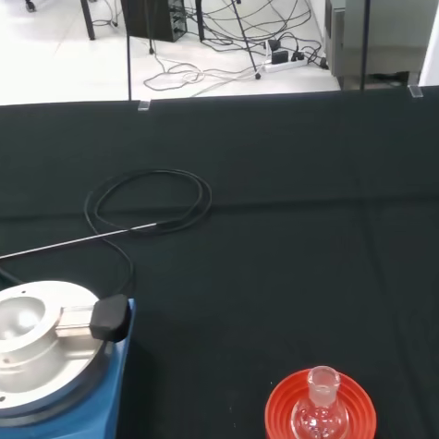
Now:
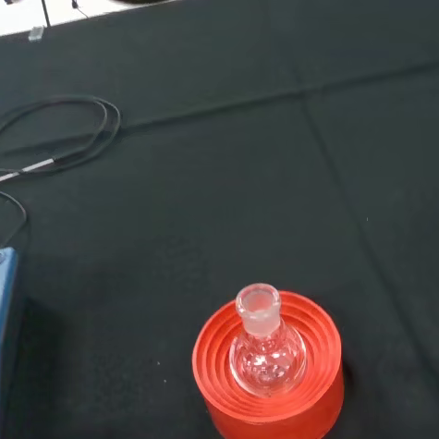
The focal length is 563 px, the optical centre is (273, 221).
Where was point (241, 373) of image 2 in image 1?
[298, 429]
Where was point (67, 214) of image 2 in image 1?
[164, 273]
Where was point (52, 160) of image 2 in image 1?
[155, 224]
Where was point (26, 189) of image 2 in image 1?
[132, 245]
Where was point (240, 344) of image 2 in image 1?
[301, 407]
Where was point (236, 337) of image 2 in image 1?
[298, 402]
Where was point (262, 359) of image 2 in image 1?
[315, 421]
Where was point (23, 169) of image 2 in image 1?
[132, 228]
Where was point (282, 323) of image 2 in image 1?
[336, 399]
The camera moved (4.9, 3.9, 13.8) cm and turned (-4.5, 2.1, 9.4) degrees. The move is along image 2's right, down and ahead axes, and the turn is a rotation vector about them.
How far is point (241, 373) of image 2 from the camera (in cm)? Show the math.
In image 1: (298, 429)
Lens distortion: small
Corrected for the turn = (298, 429) rotated by (4.5, -2.1, -9.4) degrees = (306, 375)
Shift in x = 306 - 241 = 65 px
Pixels from centre = 306 - 273 = 33 px
Depth = (focal length × move right - pixels from centre × move ahead) / shift = (563 × 4.9 - 33 × 13.8) / 65 = (2758.7 - 455.4) / 65 = 2303.3 / 65 = 35.4 cm
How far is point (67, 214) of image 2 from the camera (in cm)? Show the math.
In image 1: (164, 273)
Lens distortion: small
Corrected for the turn = (164, 273) rotated by (4.5, -2.1, -9.4) degrees = (150, 248)
Shift in x = 150 - 67 = 83 px
Pixels from centre = 150 - 273 = -123 px
Depth = (focal length × move right - pixels from centre × move ahead) / shift = (563 × 4.9 - (-123) × 13.8) / 83 = (2758.7 - (-1697.4)) / 83 = 4456.1 / 83 = 53.7 cm
